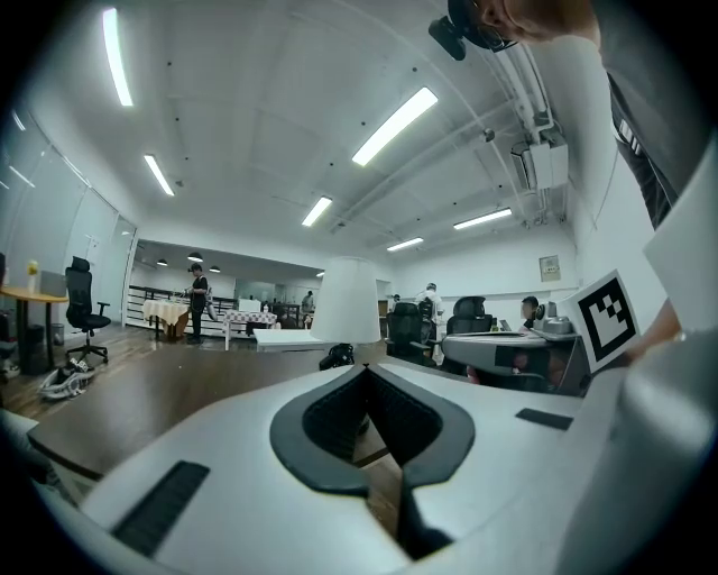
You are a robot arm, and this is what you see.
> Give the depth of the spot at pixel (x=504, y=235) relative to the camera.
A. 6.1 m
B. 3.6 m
B
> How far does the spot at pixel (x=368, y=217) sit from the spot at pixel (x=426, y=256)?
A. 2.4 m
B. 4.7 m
A
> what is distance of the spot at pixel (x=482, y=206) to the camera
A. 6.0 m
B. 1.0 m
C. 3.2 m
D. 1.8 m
C
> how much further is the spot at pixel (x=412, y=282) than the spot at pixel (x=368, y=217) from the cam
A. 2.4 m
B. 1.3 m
B
